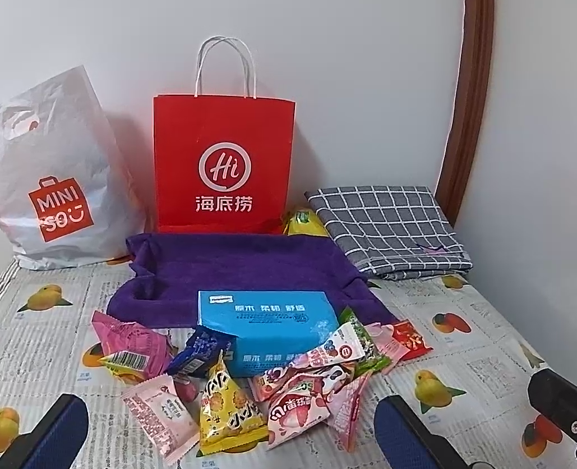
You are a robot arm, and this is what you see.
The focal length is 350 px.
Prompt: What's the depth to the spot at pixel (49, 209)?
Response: Roughly 449mm

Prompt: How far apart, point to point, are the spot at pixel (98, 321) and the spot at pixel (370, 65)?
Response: Roughly 695mm

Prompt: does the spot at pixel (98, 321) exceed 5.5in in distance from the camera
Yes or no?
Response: Yes

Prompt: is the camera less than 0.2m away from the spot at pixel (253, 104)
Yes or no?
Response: No

